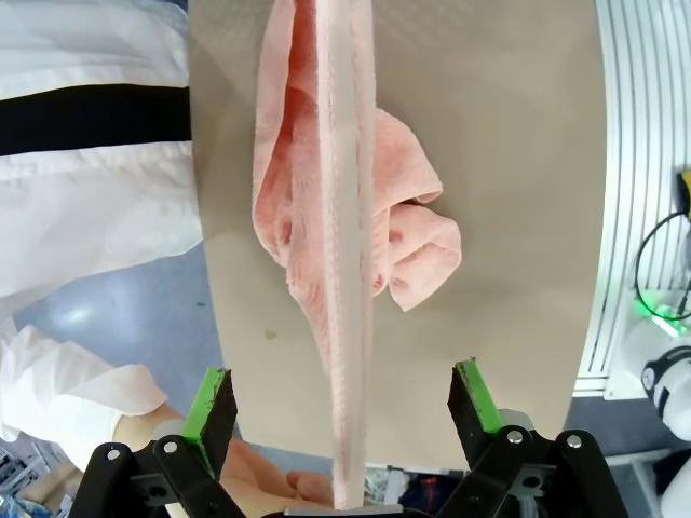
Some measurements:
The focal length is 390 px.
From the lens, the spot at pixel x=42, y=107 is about 0.309 metres away.
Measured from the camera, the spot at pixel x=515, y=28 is 0.403 metres away.
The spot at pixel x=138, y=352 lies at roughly 1.954 metres from the camera.
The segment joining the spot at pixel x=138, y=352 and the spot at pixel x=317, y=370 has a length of 1.765 metres.
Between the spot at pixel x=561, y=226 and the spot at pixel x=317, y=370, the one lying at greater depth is the spot at pixel x=317, y=370.
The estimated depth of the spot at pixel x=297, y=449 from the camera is 0.687 metres.
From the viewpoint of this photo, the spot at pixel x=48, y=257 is 0.360 metres away.
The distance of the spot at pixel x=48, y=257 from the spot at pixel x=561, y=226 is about 0.640 metres.
